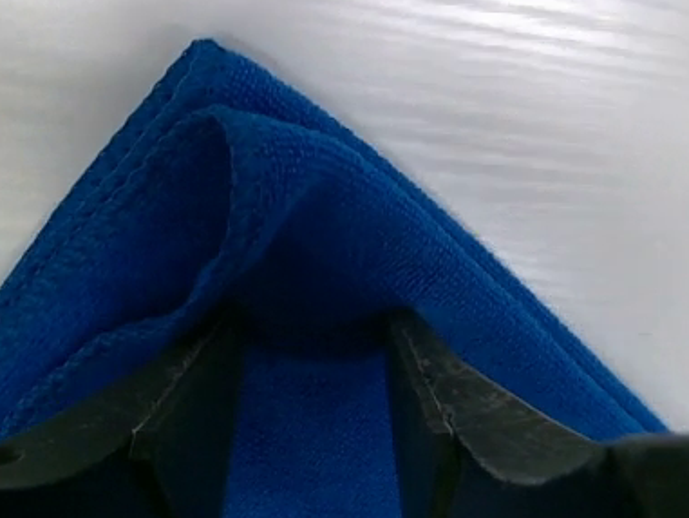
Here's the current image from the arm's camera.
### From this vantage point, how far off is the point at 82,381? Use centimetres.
13.4 cm

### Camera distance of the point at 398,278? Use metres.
0.144 m

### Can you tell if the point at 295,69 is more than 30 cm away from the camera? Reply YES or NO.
NO

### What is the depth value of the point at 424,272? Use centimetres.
14.5 cm

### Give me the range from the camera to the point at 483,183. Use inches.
5.8 in

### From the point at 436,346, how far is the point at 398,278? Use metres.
0.031 m

